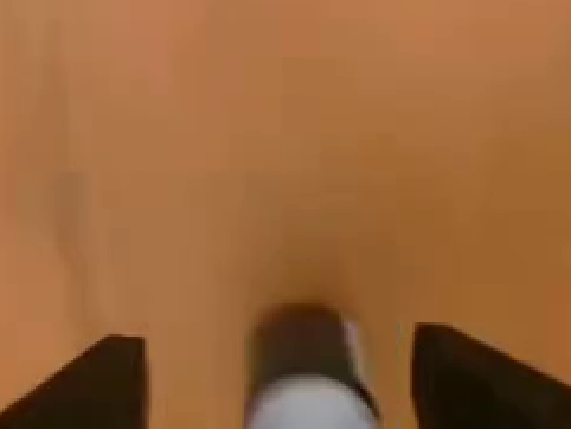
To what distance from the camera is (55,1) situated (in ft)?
0.346

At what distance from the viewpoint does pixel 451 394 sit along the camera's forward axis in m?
0.095

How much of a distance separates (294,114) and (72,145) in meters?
0.033

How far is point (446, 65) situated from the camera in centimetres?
11.0

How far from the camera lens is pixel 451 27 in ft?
0.356

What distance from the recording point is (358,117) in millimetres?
112

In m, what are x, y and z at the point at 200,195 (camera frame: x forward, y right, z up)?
(0.115, -0.013, 0.003)

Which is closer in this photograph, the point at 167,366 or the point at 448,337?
the point at 448,337

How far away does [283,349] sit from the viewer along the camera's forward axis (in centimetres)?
10.9

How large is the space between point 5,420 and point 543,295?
0.083 m

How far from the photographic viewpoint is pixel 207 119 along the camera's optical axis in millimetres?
111

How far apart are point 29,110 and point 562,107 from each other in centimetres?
7.6

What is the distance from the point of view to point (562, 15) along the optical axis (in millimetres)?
109

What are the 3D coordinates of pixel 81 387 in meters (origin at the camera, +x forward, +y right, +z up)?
(0.080, -0.022, -0.018)

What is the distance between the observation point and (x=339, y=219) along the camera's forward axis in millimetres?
117

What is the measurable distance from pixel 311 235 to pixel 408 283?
0.017m

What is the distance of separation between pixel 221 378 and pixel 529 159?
5.8cm

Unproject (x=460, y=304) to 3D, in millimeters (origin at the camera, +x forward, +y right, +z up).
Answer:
(121, 27, -14)
